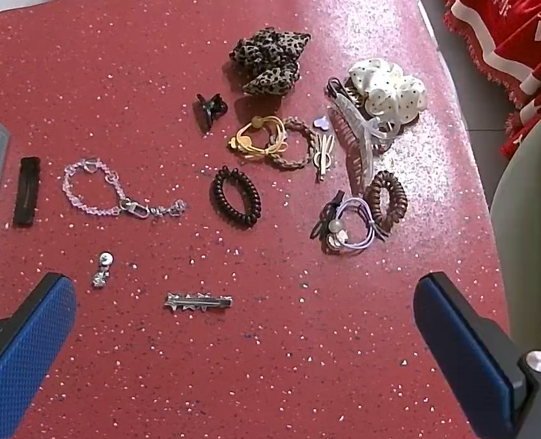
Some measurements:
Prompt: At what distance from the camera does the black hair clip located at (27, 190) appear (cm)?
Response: 38.7

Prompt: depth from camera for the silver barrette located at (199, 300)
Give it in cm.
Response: 36.1

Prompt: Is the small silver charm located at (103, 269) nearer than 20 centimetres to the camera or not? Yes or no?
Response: No.

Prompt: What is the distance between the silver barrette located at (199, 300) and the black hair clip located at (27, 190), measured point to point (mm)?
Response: 231

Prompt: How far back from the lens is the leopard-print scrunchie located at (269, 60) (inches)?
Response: 16.5

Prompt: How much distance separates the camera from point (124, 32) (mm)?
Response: 468

